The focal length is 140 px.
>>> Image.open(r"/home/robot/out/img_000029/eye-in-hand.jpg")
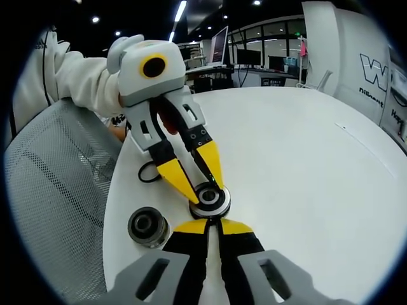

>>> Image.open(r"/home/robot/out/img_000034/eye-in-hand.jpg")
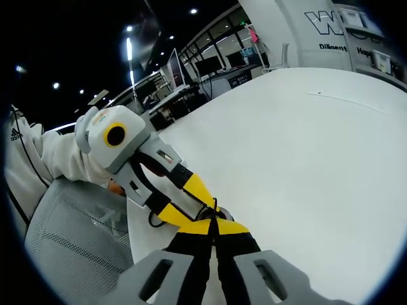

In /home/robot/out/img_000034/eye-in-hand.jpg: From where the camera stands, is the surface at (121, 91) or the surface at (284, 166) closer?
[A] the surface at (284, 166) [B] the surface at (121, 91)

[A]

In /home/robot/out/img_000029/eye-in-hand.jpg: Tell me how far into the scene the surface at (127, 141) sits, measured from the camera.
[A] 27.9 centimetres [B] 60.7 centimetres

[A]

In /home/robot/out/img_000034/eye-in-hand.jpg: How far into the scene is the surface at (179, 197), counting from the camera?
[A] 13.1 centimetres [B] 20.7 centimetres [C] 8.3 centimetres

[B]

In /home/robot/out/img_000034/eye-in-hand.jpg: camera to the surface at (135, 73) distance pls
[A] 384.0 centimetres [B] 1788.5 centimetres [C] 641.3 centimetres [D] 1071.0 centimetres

[A]

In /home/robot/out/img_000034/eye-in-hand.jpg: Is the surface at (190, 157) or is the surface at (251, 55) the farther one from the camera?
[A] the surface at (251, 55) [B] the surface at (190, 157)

[A]

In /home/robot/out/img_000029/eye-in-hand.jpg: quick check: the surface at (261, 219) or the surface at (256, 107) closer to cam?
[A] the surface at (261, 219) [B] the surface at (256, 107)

[A]

